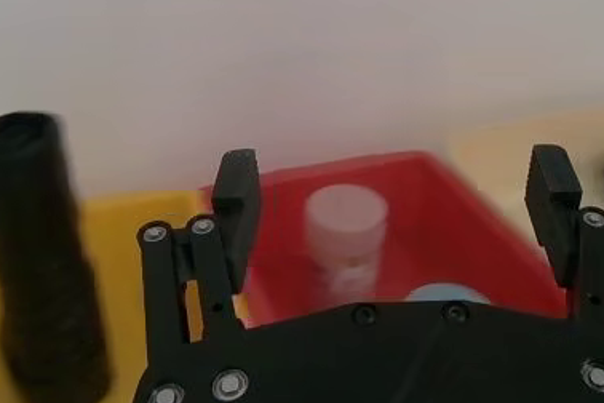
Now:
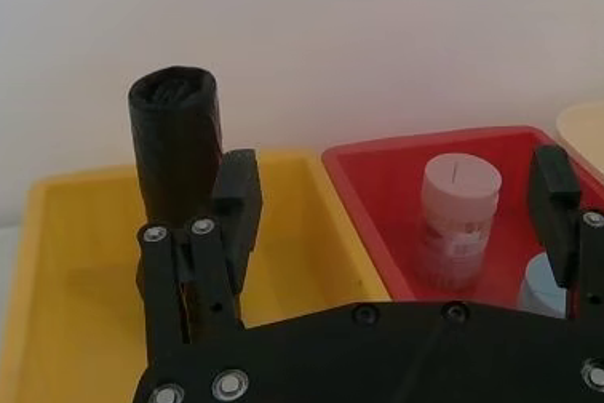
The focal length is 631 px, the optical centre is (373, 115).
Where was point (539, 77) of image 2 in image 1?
[428, 102]
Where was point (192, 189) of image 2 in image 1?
[39, 243]
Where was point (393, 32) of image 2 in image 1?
[275, 63]
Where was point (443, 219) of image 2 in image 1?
[327, 254]
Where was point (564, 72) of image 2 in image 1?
[454, 96]
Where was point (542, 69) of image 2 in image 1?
[431, 94]
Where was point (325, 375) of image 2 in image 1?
on the gripper
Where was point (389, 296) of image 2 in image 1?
hidden
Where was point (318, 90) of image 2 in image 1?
[200, 123]
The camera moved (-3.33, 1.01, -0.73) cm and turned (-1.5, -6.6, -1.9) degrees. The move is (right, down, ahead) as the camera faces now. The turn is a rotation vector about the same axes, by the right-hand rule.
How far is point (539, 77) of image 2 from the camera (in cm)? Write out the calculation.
Match in image 1: (428, 102)
Lens distortion: small
With the camera's turn undone = (428, 102) rotated by (1.5, 6.6, 1.9) degrees = (503, 88)
Shift in x = 503 − 539 = -36 px
Pixels from centre = 503 − 373 = 130 px
Depth = (focal length × move right − pixels from centre × move ahead) ÷ shift = (631 × (-3.33) − 130 × (-0.73)) ÷ (-36) = (-2101.23 − (-94.9)) ÷ (-36) = -2006.33 ÷ (-36) = 55.7 cm
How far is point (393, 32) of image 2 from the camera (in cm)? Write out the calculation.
Match in image 1: (275, 63)
Lens distortion: small
With the camera's turn undone = (275, 63) rotated by (1.5, 6.6, 1.9) degrees = (350, 45)
Shift in x = 350 − 393 = -43 px
Pixels from centre = 350 − 373 = -23 px
Depth = (focal length × move right − pixels from centre × move ahead) ÷ shift = (631 × (-3.33) − (-23) × (-0.73)) ÷ (-43) = (-2101.23 − 16.79) ÷ (-43) = -2118.02 ÷ (-43) = 49.3 cm
